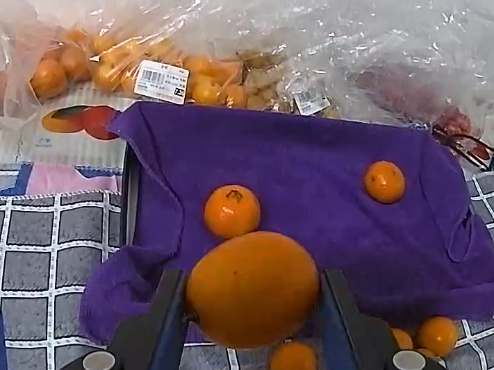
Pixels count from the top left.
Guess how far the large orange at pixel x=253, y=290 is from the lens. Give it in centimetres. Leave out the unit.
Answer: 10.4
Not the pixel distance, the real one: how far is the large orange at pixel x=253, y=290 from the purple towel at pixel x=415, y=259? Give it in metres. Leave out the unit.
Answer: 0.308
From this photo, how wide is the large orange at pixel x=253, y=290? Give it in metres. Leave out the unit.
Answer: 0.035
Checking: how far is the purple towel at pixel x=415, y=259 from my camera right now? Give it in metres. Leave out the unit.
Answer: 0.368
